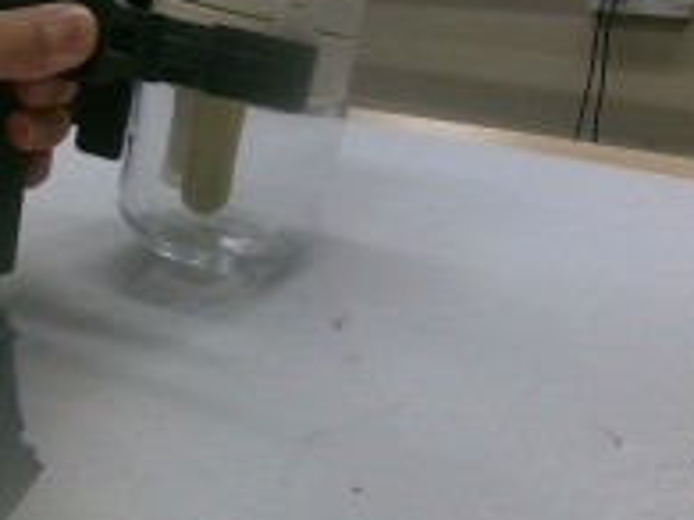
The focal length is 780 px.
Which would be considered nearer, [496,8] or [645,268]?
[645,268]

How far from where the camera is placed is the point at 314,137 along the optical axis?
29.4 centimetres

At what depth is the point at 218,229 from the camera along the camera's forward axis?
28.9 cm

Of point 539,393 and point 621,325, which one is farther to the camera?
point 621,325

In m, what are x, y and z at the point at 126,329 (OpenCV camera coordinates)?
(-0.081, 0.026, 0.279)

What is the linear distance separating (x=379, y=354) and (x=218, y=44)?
114 millimetres

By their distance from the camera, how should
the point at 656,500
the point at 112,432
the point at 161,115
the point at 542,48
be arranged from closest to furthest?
the point at 656,500 → the point at 112,432 → the point at 161,115 → the point at 542,48

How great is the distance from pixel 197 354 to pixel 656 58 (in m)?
1.38

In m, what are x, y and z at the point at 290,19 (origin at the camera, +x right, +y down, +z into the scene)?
(-0.019, -0.081, 0.262)

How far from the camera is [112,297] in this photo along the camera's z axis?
30.1 centimetres

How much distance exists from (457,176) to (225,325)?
18.9cm

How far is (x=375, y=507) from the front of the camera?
7.81 inches

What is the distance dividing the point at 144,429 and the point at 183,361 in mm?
37

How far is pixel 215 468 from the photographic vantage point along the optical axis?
8.34 inches

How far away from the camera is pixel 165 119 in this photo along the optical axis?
274 millimetres

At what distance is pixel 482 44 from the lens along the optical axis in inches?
61.11

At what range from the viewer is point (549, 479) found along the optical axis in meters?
0.21
